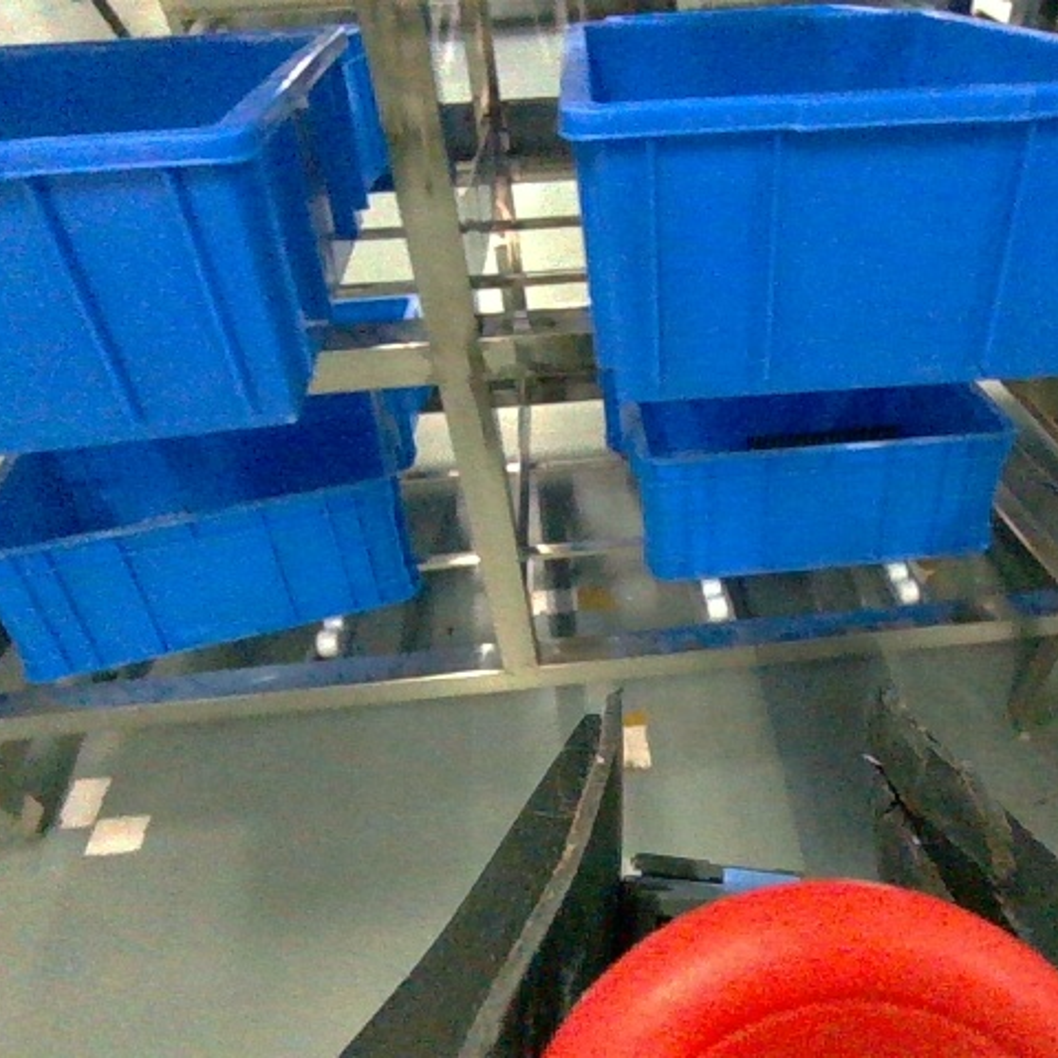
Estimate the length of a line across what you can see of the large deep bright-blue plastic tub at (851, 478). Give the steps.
True size ≈ 40.5 cm
Edge pixels: (640, 493), (1001, 469)
Apparent size = √((1001 − 640)² + (493 − 469)²) = 362 px
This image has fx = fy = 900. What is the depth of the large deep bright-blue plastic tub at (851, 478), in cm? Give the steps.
Distance = focal length × true size ÷ apparent size = 900 × 40.5 ÷ 362 = 100.7 cm
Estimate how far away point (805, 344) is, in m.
0.530
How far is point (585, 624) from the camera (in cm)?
133.0
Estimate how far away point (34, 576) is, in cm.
87.1
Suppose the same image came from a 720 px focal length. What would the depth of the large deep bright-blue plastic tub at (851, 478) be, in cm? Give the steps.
Distance = focal length × true size ÷ apparent size = 720 × 40.5 ÷ 362 = 80.6 cm
